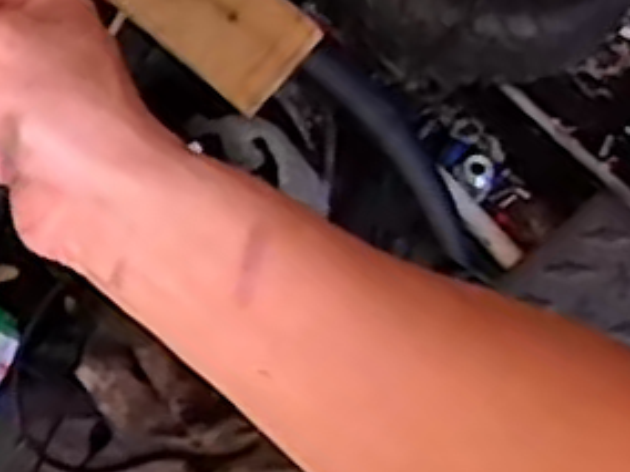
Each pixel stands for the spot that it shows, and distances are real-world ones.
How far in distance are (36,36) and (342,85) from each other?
1.712 feet

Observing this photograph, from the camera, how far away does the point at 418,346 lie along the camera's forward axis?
465 mm

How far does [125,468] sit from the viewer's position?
0.922 metres

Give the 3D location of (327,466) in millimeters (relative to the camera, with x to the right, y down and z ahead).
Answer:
(4, 82, 481)

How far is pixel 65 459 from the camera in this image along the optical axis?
91.5cm

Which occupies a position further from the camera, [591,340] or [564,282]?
[564,282]

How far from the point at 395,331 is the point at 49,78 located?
15.0cm

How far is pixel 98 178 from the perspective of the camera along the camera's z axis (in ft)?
1.507

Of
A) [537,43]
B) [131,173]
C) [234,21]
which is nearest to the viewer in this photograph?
[131,173]

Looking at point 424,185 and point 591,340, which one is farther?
point 424,185

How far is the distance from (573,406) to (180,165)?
6.15 inches

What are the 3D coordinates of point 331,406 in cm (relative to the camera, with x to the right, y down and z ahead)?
(0.5, 6.0, 47.1)

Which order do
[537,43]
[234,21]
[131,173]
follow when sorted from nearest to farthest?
[131,173]
[234,21]
[537,43]

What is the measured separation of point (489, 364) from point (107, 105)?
16.0cm

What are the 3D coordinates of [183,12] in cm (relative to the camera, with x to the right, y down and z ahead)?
(-8.3, -14.2, 83.0)

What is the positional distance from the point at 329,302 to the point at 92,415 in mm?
482

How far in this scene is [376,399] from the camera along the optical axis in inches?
18.37

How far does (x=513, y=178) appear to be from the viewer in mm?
1072

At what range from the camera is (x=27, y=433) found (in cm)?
88.7

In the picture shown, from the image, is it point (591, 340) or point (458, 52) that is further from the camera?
point (458, 52)

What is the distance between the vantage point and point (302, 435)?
1.569 feet

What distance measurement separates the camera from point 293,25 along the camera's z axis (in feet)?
2.602

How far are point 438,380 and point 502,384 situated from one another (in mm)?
21
